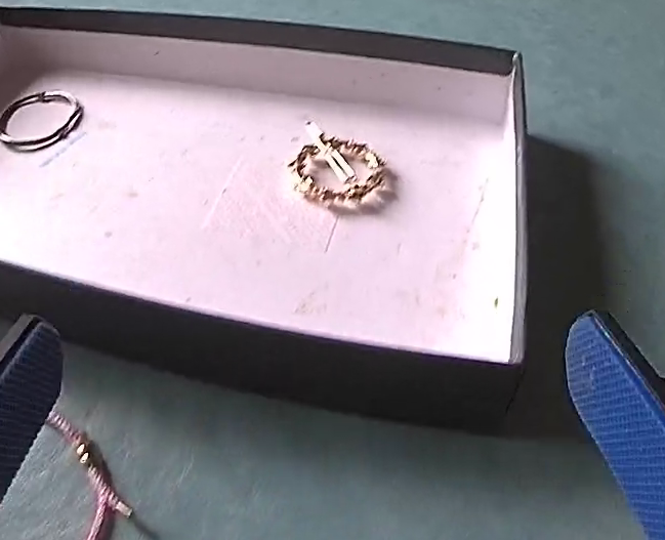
(1) distance camera the surface at (594, 193)
Use metres. Roughly is fine. Digits only.
Solution: 0.27
(2) What's the distance between the surface at (199, 412) and the surface at (128, 485), in metres? Roughly is fine. Digits only.
Solution: 0.03
(3) Depth to the surface at (128, 485), please. Use metres. Roughly is fine. Digits only.
Solution: 0.18
(4) Camera-to-surface at (625, 148) range, in metres? Roughly is fine. Digits only.
Solution: 0.29
(5) Does the surface at (111, 259) lie farther from the camera than the surface at (199, 412)?
Solution: yes
(6) Let me know the depth of the surface at (415, 372). Use metres. Roughly is fine. Digits only.
Solution: 0.17
(7) Give me the range from the camera to the surface at (522, 134). Use metres. Roughly is fine. Digits only.
Solution: 0.23
